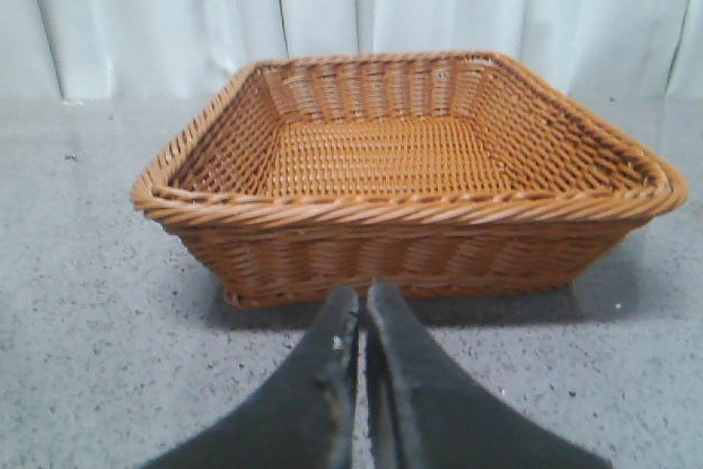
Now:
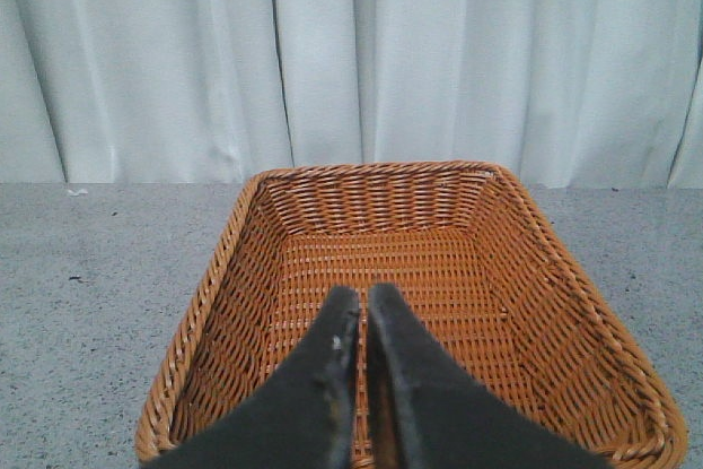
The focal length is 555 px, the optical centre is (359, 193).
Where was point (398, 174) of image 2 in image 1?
[396, 64]
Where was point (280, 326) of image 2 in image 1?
[277, 179]
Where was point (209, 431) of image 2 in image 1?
on the gripper
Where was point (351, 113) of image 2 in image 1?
[348, 20]
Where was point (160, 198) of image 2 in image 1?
[157, 109]
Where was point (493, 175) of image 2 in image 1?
[492, 61]
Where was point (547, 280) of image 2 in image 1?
[545, 121]
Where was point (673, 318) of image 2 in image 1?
hidden
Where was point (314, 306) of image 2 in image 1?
[311, 167]
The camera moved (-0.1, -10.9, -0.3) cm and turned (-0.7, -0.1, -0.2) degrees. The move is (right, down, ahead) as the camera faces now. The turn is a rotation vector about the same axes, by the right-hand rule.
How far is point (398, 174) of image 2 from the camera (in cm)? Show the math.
Match in image 1: (396, 64)
Lens distortion: small
Corrected for the turn = (396, 64) rotated by (0.7, 0.1, 0.2) degrees = (398, 57)
Shift in y = 57 - 174 = -117 px
Pixels from centre = 57 - 193 = -136 px
Depth = (focal length * move down - pixels from centre * move ahead) / shift = (555 * (-10.9) - (-136) * (-0.3)) / (-117) = (-6049.5 - 40.8) / (-117) = -6090.3 / (-117) = 52.1 cm
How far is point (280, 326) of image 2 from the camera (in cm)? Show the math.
Match in image 1: (277, 179)
Lens distortion: small
Corrected for the turn = (277, 179) rotated by (0.7, 0.1, 0.2) degrees = (278, 172)
Shift in y = 172 - 326 = -154 px
Pixels from centre = 172 - 193 = -21 px
Depth = (focal length * move down - pixels from centre * move ahead) / shift = (555 * (-10.9) - (-21) * (-0.3)) / (-154) = (-6049.5 - 6.3) / (-154) = -6055.8 / (-154) = 39.3 cm
